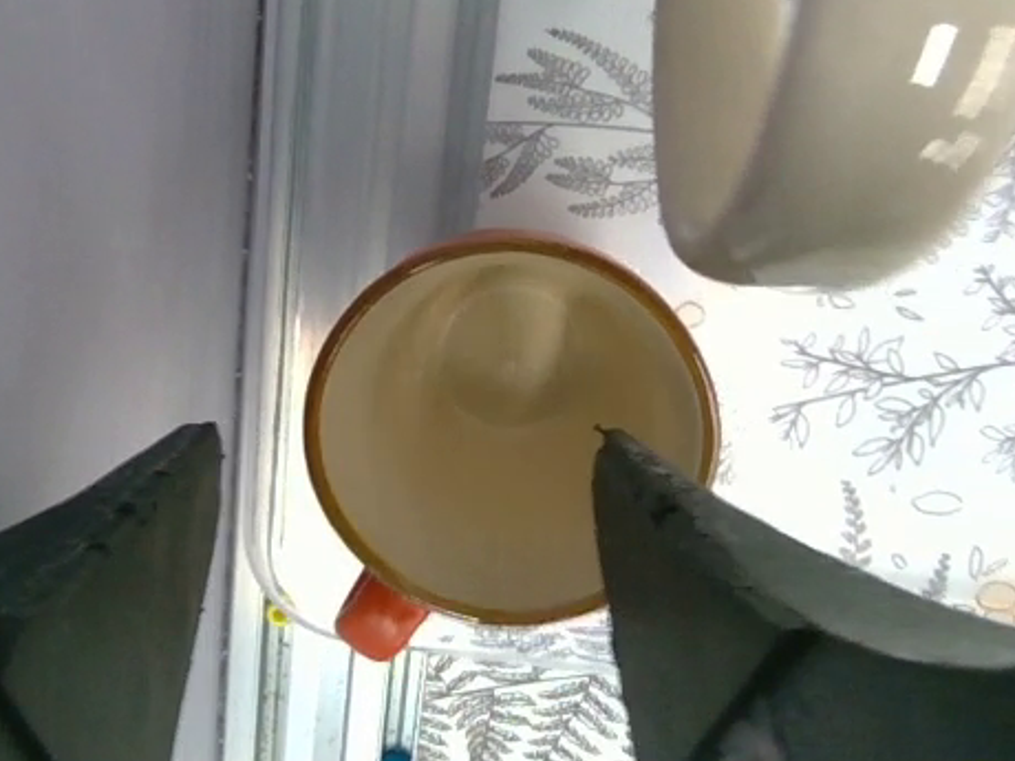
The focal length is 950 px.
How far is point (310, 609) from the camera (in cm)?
21.3
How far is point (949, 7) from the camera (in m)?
0.066
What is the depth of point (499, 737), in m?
0.227
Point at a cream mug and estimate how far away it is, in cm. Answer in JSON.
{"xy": [504, 349], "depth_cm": 19.6}
